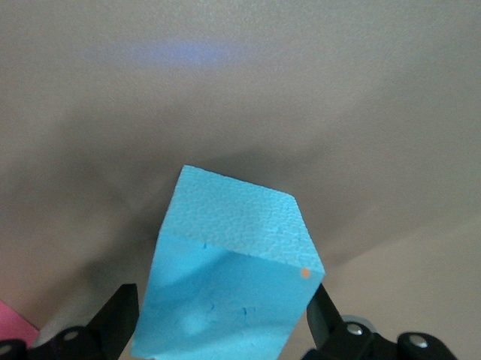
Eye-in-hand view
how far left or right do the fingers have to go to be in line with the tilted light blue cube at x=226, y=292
0.005 m to the right

